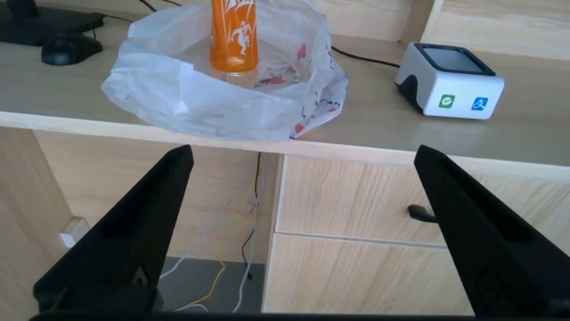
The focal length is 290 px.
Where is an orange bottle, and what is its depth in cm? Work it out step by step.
Position in the image: (234, 36)
Endpoints: (211, 43), (257, 43)
Span in the image = 257 − 211 = 46 px
Physical span ≈ 6.1 cm
Distance = focal length × physical span / span in the image = 290 × 6.1 / 46 = 38.5 cm
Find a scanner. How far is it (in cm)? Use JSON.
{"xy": [451, 79], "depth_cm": 35.2}
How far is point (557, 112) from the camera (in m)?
0.407
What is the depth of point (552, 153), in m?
0.338
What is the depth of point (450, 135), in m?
0.348
